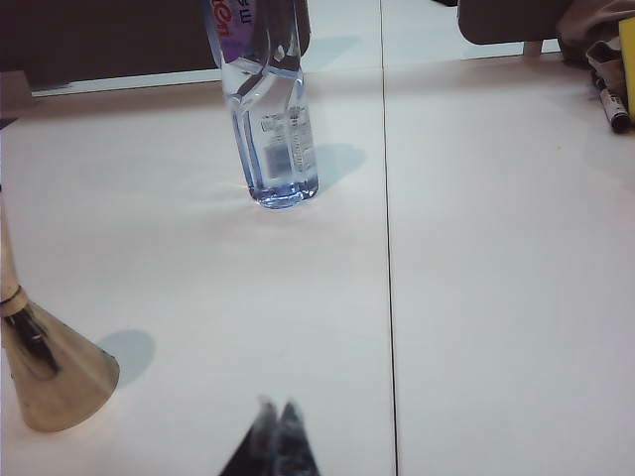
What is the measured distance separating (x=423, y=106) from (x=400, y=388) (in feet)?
1.23

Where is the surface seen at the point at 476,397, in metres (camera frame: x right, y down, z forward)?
(0.076, 0.079, 0.223)

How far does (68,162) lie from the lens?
505 mm

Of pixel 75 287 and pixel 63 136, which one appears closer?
pixel 75 287

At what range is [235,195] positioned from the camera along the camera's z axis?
407 mm

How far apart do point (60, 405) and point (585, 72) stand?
2.050ft

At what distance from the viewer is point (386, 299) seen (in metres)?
0.28

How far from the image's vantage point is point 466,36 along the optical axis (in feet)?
1.97

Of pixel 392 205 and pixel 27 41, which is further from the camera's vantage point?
pixel 27 41

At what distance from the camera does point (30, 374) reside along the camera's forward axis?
0.731 ft

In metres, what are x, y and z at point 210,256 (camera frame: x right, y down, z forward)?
(-0.084, 0.015, 0.339)

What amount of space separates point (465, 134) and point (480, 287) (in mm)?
221

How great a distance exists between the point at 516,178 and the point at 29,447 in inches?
14.91

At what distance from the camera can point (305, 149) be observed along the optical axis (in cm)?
36.3

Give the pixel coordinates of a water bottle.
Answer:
(272, 120)

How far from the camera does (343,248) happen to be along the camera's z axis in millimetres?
329

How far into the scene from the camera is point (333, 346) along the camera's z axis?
0.26 m

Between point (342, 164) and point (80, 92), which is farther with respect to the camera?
point (80, 92)

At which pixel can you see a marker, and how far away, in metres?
[606, 98], 0.461 metres
